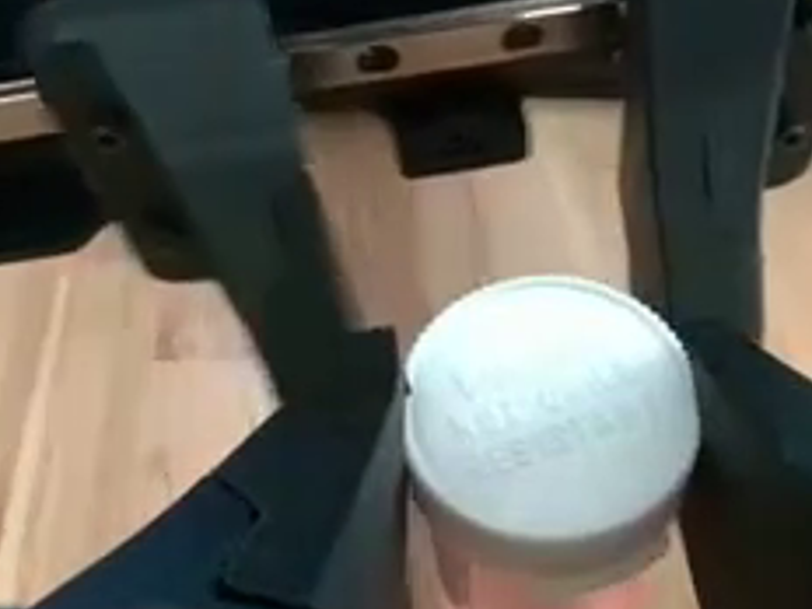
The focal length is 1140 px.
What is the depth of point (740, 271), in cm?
13.6
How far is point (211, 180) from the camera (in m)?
0.14
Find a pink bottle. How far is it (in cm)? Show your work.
Pixel: (547, 372)
Endpoints: (425, 514), (670, 514)
Size in pixels = 670 - 425 = 245 px
Physical size ~ 1.9 cm
Depth = focal length * physical size / size in pixels = 1140 * 1.9 / 245 = 8.8 cm
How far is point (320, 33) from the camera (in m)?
0.16
